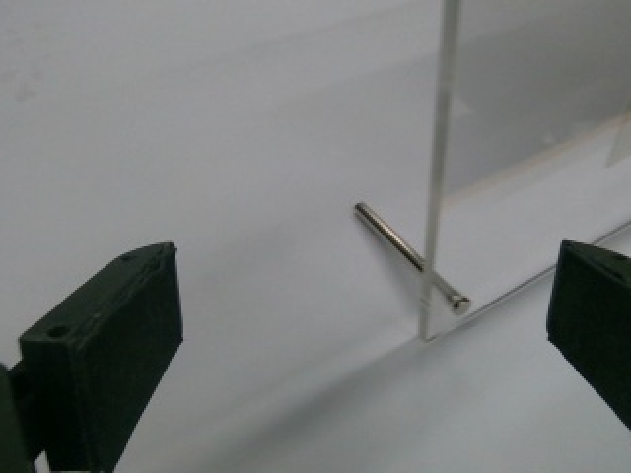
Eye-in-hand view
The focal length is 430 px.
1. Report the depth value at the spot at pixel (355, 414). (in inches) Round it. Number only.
6
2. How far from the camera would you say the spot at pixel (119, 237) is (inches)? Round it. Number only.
8
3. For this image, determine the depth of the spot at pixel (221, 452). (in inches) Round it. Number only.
6
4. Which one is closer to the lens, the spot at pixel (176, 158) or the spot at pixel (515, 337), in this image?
spot at pixel (515, 337)
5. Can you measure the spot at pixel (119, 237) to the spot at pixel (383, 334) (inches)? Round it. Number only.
5
